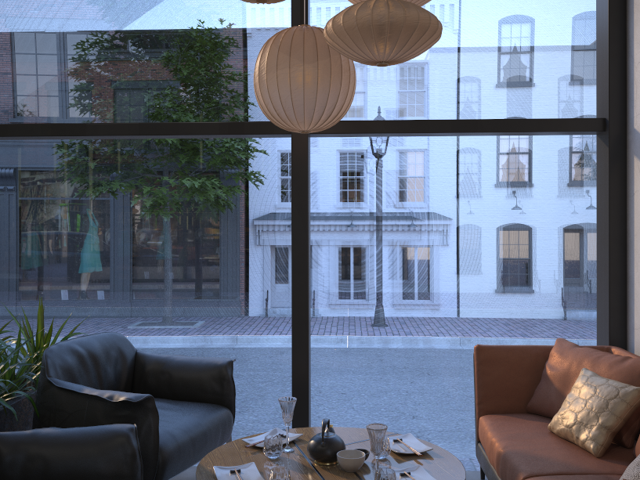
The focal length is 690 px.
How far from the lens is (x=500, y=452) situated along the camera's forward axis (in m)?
3.23

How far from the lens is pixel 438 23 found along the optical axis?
2625 millimetres

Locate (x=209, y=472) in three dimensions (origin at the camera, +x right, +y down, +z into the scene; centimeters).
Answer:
(-44, 93, 280)

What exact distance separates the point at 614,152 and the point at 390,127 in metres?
1.28

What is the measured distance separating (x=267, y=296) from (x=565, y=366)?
175 cm

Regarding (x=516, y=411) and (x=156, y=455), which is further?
(x=516, y=411)

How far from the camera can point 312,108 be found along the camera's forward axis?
2985 mm

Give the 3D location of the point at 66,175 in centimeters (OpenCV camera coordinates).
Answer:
(-158, -41, 431)

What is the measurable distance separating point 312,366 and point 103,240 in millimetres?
1514

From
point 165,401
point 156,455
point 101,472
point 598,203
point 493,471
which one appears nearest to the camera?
point 101,472

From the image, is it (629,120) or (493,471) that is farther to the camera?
(629,120)

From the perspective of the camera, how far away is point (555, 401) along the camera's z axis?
3.59 meters

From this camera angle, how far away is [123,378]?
12.9 feet

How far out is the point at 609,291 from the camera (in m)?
3.98

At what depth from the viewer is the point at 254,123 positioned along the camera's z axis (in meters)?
4.10

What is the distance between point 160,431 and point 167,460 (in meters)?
0.15

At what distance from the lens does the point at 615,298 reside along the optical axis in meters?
3.99

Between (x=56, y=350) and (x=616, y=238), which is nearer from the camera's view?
(x=56, y=350)

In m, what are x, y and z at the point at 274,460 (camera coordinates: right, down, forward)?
(-0.19, 0.93, 2.94)

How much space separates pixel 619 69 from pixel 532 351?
1677mm

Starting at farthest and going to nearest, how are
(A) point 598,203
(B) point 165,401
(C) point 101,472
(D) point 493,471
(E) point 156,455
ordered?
(A) point 598,203 > (B) point 165,401 > (D) point 493,471 > (E) point 156,455 > (C) point 101,472

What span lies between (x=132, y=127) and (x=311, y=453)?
2273 mm

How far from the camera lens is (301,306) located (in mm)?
4062
